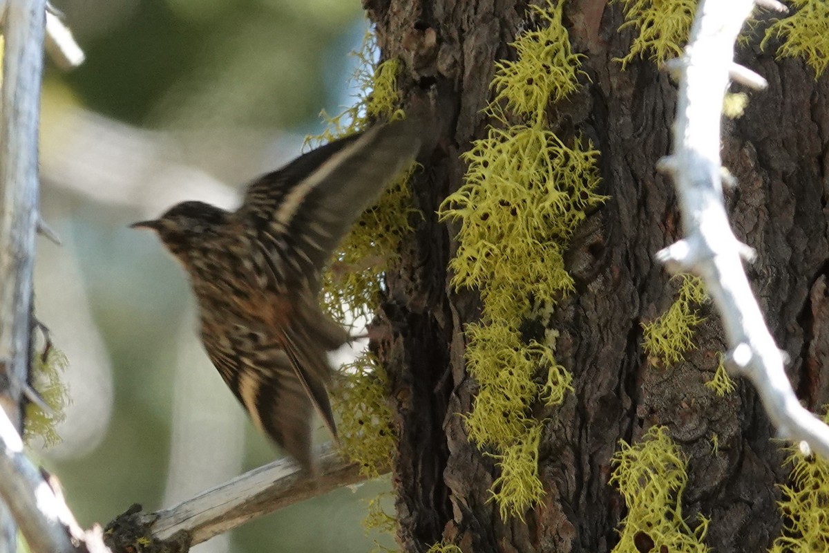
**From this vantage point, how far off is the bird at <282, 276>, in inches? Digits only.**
20.0

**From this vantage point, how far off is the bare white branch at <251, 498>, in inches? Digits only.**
19.8

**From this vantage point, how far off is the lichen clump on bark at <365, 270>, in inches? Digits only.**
20.3

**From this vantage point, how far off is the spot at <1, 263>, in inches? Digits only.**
18.0

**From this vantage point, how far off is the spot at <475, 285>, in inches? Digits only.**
18.4

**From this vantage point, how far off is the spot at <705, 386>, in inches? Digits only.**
16.7

